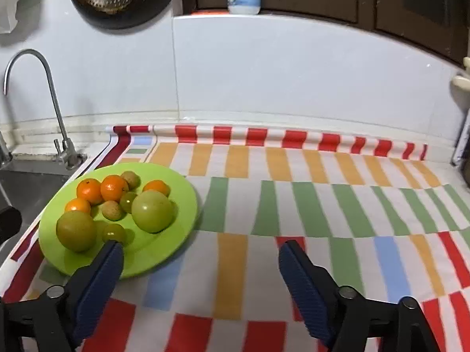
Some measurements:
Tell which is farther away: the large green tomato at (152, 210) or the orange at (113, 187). The orange, I'd say.
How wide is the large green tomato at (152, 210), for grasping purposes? 4.8 cm or so.
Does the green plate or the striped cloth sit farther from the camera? The more distant is the green plate.
